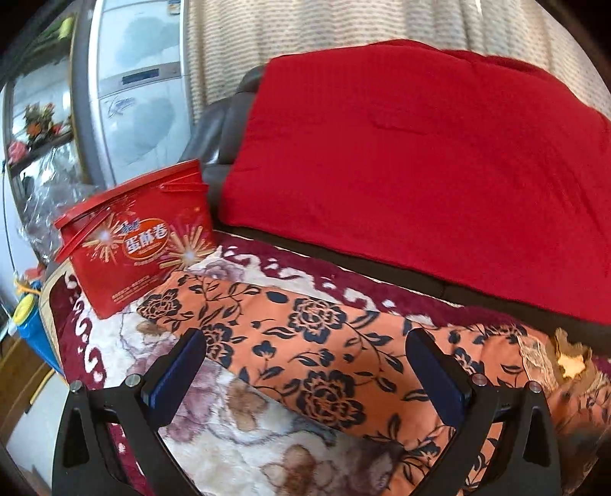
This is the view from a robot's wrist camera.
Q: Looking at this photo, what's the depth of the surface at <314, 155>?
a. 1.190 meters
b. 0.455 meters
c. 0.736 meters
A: b
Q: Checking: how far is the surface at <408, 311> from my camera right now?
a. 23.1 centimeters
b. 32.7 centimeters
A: b
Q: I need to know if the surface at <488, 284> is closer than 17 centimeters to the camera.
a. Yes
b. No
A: b
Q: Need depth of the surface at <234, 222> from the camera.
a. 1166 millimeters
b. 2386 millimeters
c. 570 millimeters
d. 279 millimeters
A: c
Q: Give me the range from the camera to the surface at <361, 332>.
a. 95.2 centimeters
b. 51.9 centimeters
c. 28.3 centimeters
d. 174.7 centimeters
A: c
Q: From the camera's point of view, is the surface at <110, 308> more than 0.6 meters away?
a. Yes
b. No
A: b
